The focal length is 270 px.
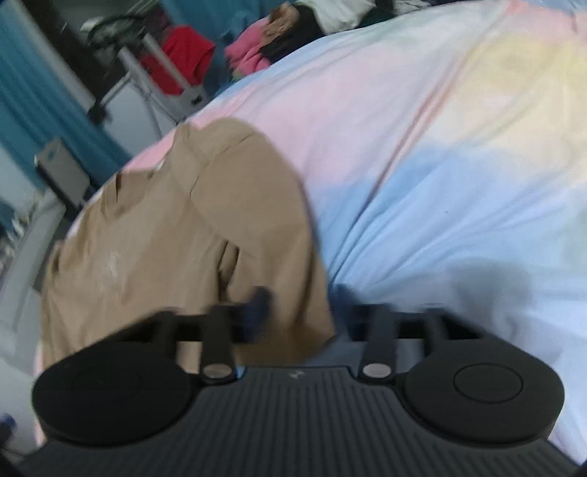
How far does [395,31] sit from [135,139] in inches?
62.27

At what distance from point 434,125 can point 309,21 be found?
891 millimetres

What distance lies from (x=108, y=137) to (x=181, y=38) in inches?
34.34

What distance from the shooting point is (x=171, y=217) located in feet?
0.824

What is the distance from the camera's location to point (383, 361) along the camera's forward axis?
0.198ft

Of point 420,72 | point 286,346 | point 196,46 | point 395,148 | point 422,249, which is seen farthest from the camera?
point 196,46

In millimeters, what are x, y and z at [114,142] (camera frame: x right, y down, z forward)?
(-1129, -531, 1345)

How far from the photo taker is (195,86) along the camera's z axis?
40.04 inches

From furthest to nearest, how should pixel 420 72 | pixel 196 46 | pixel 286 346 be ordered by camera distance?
pixel 196 46
pixel 420 72
pixel 286 346

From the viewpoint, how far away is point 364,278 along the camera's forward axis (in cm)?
15.6

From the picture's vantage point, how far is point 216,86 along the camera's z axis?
1118 millimetres

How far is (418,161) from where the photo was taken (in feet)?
0.603

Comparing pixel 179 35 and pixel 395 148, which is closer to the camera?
pixel 395 148

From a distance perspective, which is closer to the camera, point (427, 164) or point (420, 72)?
point (427, 164)

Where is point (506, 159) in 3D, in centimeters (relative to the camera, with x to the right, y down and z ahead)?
(15.7, -5.3, 15.7)

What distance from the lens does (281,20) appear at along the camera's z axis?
82.8cm

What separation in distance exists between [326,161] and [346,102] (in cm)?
8.1

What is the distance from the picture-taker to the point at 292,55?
0.390 metres

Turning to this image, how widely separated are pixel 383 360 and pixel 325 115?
0.240 meters

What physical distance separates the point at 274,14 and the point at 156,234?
109.5 cm

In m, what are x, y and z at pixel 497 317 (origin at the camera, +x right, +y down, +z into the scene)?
(0.110, 0.049, 0.115)

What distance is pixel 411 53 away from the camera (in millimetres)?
267
